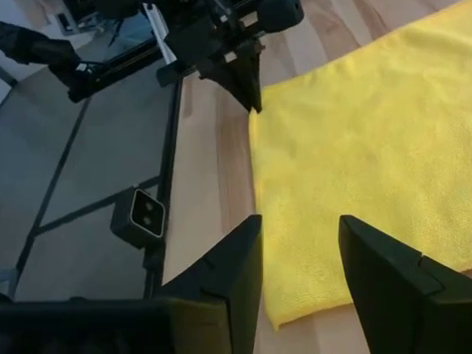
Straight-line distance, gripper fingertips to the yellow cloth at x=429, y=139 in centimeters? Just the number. 22.7
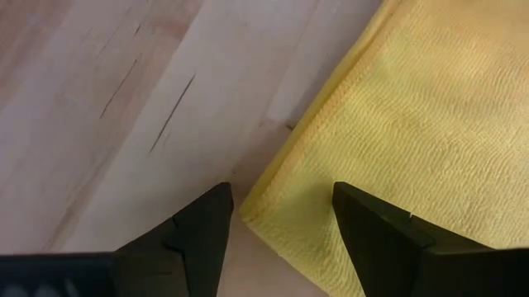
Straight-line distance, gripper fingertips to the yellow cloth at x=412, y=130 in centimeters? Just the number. 6.2
